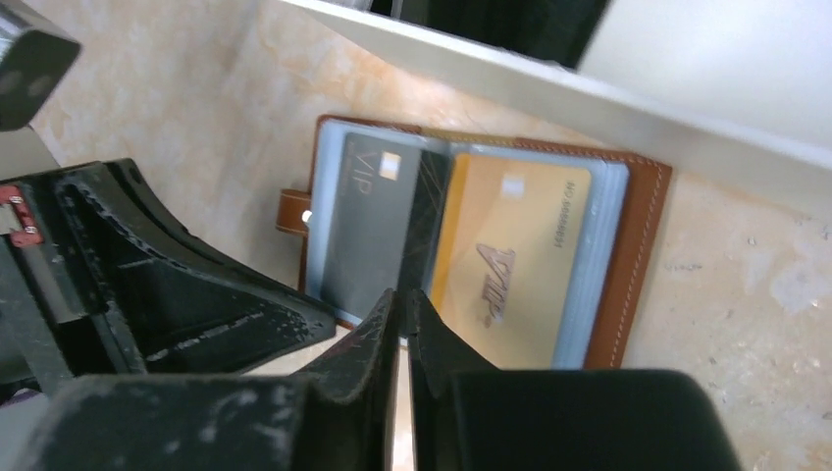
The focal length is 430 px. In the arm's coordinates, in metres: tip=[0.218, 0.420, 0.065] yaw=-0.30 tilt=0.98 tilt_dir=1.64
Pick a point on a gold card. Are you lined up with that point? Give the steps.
Gold card: at (515, 206)
Spot straight below the gripper: (445, 288)
Offset right in the image ~ 0.030 m
Offset up in the image ~ 0.033 m
Image right, in the arm's axes = (cos(yaw), sin(yaw)) = (cos(-0.30), sin(-0.30)) = (0.955, -0.296)
Image up, in the arm's axes = (-sin(yaw), cos(yaw)) = (0.296, 0.955)
Move = offset right * image right + offset up * image up = 0.030 * (0.955, -0.296) + 0.033 * (0.296, 0.955) = (0.038, 0.023) m
Target = tip + move = (0.218, 0.420) + (0.038, 0.023) = (0.256, 0.443) m
Distance to move = sqrt(0.038**2 + 0.023**2) = 0.044 m
Lined up (within 0.02 m)? 0.044 >= 0.02, so no
